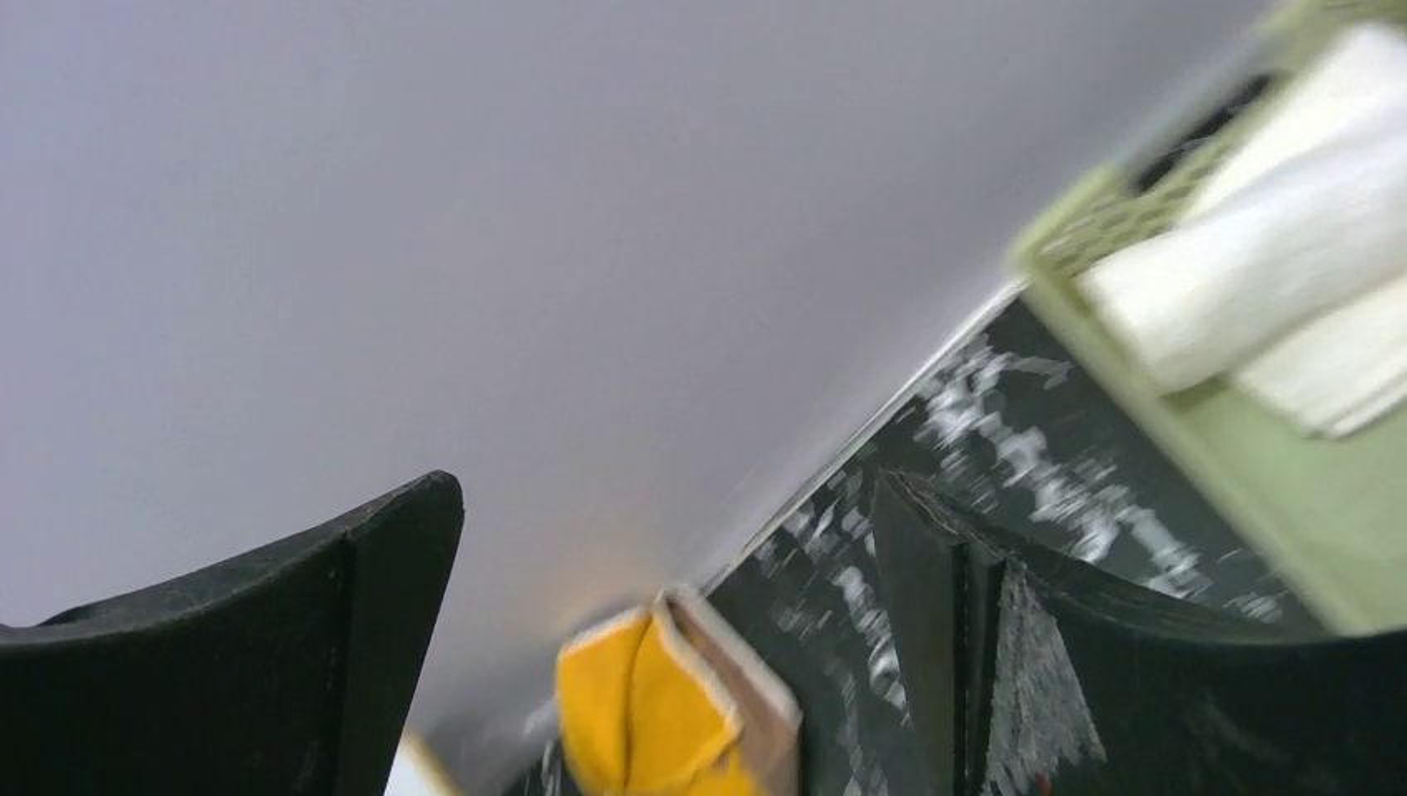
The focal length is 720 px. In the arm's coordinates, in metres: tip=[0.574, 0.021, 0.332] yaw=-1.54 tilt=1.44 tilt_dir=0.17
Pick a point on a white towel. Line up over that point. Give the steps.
White towel: pixel (1276, 269)
Spot straight below the gripper: (1158, 652)
Gap right in the image ≈ 0.105 m
Gap up in the image ≈ 0.143 m
Image right, in the arm's axes = (cos(yaw), sin(yaw)) = (cos(-1.54), sin(-1.54)) = (0.031, -1.000)
Image up, in the arm's axes = (-sin(yaw), cos(yaw)) = (1.000, 0.031)
Move = gap right · image right + gap up · image up = 0.105 · (0.031, -1.000) + 0.143 · (1.000, 0.031) = (0.146, -0.101) m
New position = tip + move = (0.574, 0.021) + (0.146, -0.101) = (0.720, -0.080) m
Distance to move = √(0.146² + (-0.101)²) = 0.178 m
Lined up before moving (within 0.02 m)? 0.178 ≥ 0.02, so no
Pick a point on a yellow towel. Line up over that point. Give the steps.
Yellow towel: pixel (681, 717)
Spot straight below the gripper: (1158, 652)
Gap right in the image ≈ -0.310 m
Gap up in the image ≈ -0.005 m
Image right, in the arm's axes = (cos(yaw), sin(yaw)) = (cos(-1.54), sin(-1.54)) = (0.031, -1.000)
Image up, in the arm's axes = (-sin(yaw), cos(yaw)) = (1.000, 0.031)
Move = gap right · image right + gap up · image up = -0.310 · (0.031, -1.000) + (-0.005) · (1.000, 0.031) = (-0.015, 0.310) m
New position = tip + move = (0.574, 0.021) + (-0.015, 0.310) = (0.559, 0.331) m
Distance to move = √((-0.015)² + 0.310²) = 0.310 m
Lined up before moving (within 0.02 m)? 0.310 ≥ 0.02, so no
